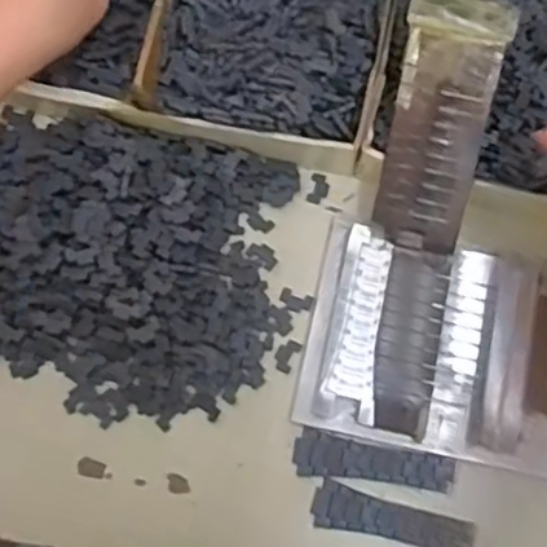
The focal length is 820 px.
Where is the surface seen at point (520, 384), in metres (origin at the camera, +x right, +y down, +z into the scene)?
(0.129, 0.058, 0.427)

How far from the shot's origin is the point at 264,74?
0.460m

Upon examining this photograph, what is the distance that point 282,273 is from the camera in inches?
18.54

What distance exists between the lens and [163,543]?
0.436 m

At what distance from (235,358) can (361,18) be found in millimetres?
207

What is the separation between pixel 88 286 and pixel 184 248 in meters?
0.055

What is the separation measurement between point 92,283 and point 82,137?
0.085 m

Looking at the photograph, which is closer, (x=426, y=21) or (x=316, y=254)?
(x=426, y=21)

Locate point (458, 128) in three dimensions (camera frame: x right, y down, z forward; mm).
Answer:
(98, -76, 428)

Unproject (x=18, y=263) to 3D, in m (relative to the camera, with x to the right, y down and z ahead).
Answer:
(-0.134, -0.006, 0.442)

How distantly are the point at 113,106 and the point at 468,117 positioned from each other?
0.193m

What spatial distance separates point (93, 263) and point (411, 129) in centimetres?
18.2

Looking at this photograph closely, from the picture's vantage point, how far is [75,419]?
453mm

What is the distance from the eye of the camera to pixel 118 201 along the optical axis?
1.472ft

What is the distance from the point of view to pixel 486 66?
0.418 metres

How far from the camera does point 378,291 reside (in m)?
0.451

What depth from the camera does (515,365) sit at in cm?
43.0

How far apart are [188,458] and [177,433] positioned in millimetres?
14

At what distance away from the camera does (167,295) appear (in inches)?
17.67
